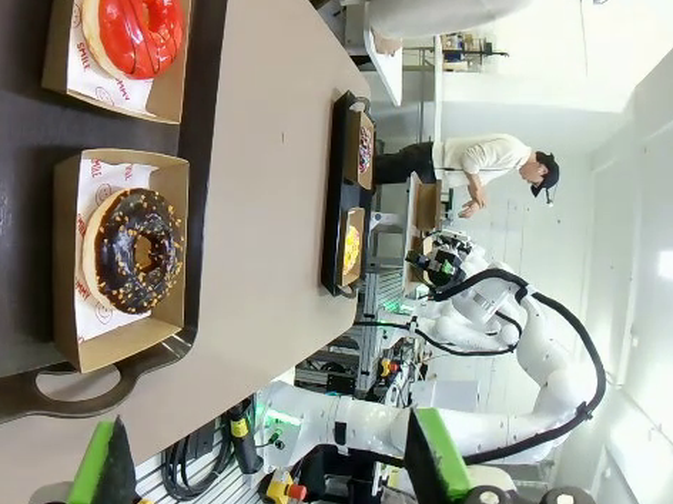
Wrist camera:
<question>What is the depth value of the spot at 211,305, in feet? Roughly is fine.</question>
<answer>2 feet.</answer>
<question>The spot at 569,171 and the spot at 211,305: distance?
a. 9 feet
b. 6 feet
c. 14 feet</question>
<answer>c</answer>
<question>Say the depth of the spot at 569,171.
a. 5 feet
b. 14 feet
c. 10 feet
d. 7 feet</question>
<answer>b</answer>
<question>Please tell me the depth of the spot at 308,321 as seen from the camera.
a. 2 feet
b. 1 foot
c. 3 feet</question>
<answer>c</answer>
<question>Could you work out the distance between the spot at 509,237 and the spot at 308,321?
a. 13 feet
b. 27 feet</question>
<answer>a</answer>
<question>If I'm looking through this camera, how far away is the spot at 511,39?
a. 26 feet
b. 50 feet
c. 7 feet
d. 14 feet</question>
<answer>d</answer>
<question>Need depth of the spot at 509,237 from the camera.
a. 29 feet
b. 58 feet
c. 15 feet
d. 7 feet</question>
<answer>c</answer>
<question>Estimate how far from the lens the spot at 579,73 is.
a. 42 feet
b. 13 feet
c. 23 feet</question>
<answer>b</answer>
